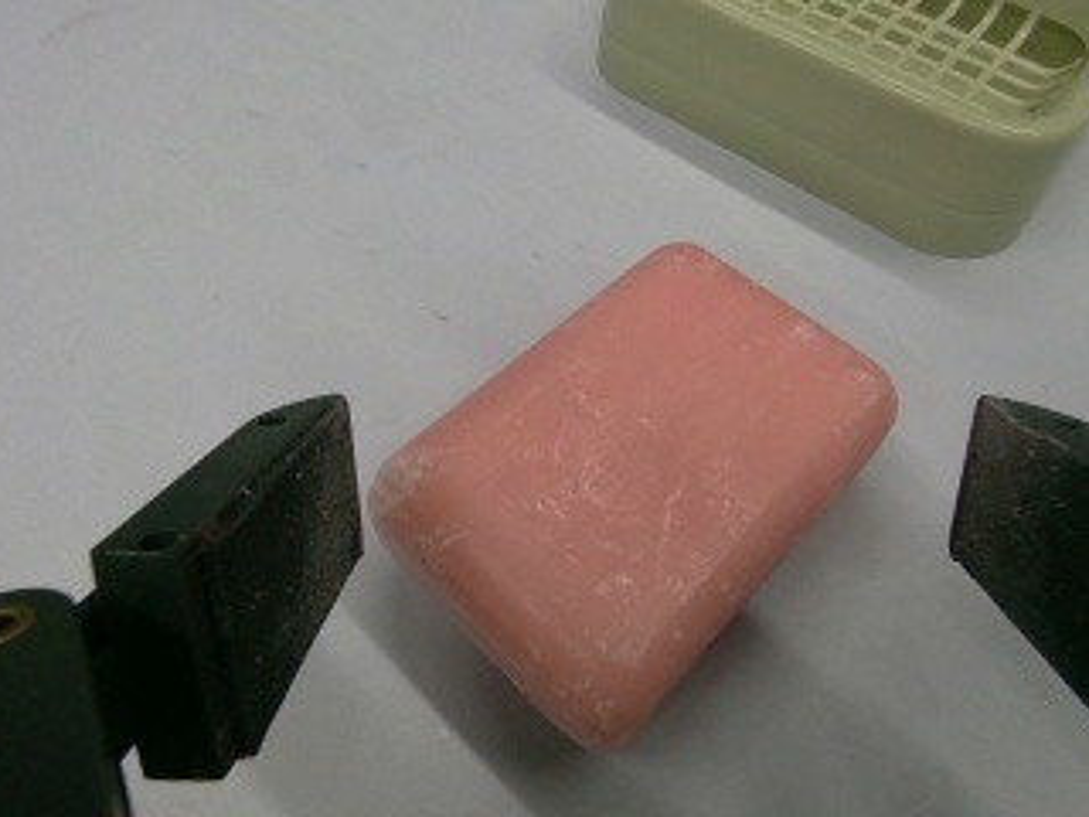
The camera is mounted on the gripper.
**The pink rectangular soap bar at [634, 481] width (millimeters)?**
51mm

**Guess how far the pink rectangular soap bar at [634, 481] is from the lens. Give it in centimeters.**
10.9cm

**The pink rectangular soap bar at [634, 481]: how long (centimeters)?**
7.4cm

